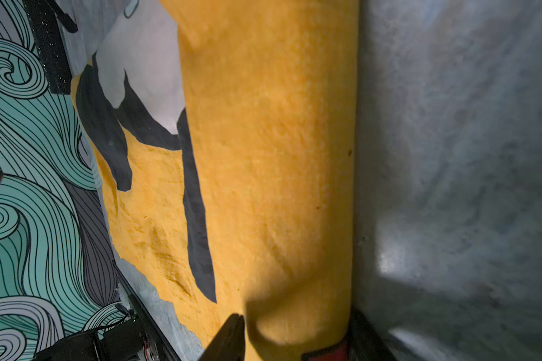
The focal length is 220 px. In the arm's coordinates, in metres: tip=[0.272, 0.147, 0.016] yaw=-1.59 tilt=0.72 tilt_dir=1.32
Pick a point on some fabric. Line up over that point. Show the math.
Fabric: at (239, 198)
Where the gripper would land: (289, 326)
Error right in the image ≈ -0.020 m
Error up in the image ≈ 0.050 m
Image right, in the arm's axes = (cos(yaw), sin(yaw)) = (cos(-1.59), sin(-1.59)) = (-0.019, -1.000)
Image up, in the arm's axes = (-sin(yaw), cos(yaw)) = (1.000, -0.019)
Move = error right × image right + error up × image up = -0.020 × (-0.019, -1.000) + 0.050 × (1.000, -0.019) = (0.050, 0.019) m
New position = tip + move = (0.272, 0.147) + (0.050, 0.019) = (0.322, 0.166) m
Distance to move = √(0.050² + 0.019²) = 0.053 m
Lined up before moving (within 0.02 m)? 0.053 ≥ 0.02, so no
